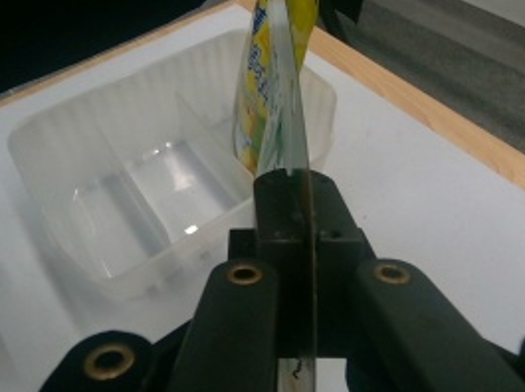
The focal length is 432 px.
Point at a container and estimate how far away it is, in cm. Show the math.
Position in the image: (82, 137)
Edge pixels: (120, 78), (196, 257)
Size in the image = √((196 − 120)² + (257 − 78)²) = 194 px
Physical size ≈ 16.3 cm
Depth = focal length × physical size / size in the image = 432 × 16.3 / 194 = 36.3 cm
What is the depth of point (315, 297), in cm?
7.8
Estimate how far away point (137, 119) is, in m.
0.392
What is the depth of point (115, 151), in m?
0.397
